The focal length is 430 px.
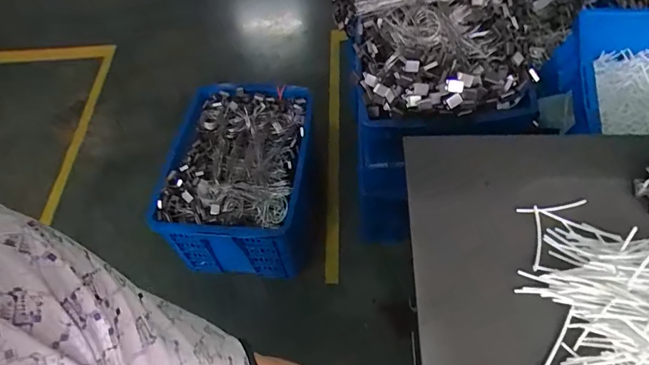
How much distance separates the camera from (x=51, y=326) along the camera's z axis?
0.219m

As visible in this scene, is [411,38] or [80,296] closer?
[80,296]

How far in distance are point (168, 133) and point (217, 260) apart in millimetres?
571

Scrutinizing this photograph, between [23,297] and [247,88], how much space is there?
4.532 ft

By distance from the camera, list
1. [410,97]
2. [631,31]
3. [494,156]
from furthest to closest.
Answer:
[631,31] > [410,97] > [494,156]

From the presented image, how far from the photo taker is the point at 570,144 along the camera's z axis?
0.801 m

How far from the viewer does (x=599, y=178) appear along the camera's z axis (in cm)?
75.1

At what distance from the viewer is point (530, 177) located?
75.8 cm

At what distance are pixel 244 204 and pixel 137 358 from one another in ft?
3.731

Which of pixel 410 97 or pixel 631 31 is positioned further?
pixel 631 31

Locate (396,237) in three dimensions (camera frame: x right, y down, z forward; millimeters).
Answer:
(239, 182, 1425)

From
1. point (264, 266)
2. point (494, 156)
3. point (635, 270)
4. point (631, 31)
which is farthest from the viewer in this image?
point (264, 266)

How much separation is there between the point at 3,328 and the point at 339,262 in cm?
135.4

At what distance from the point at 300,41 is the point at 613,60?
150.4 centimetres

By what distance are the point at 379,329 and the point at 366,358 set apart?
110 mm

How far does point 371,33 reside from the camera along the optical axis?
3.610 ft

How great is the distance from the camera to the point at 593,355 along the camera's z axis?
582mm

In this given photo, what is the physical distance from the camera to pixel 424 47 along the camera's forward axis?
3.381 feet

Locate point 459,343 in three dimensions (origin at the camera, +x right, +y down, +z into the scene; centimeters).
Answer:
(19.6, 23.5, 62.0)

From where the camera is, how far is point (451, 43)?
1.059m

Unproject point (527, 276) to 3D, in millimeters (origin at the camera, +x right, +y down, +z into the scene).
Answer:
(311, 145, 654)

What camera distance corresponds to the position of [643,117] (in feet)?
3.422

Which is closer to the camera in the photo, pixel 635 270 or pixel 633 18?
pixel 635 270
